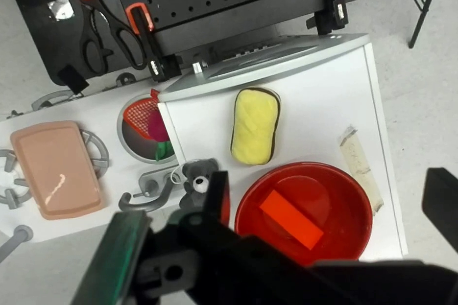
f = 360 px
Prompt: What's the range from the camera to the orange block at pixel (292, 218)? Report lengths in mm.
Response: 445 mm

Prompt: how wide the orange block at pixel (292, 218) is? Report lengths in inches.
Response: 1.2 in

